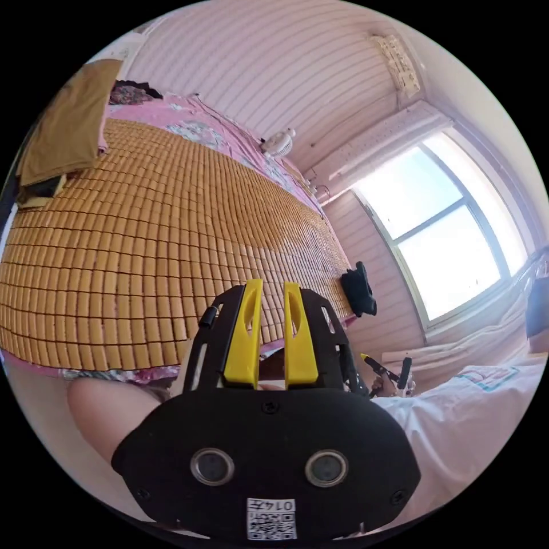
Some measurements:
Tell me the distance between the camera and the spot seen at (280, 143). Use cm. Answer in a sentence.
Looking through the camera, the spot seen at (280, 143) is about 95.8 centimeters away.
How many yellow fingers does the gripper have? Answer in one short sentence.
The gripper has two yellow fingers.
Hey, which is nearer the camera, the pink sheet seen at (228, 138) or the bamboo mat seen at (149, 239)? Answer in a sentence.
Of the pink sheet seen at (228, 138) and the bamboo mat seen at (149, 239), the lower depth value goes to the bamboo mat.
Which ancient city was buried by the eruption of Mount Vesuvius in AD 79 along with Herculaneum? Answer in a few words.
Pompeii
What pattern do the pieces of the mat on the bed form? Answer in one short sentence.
They form a grid of small rectangular tiles.
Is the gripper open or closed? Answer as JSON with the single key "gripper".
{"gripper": "open"}
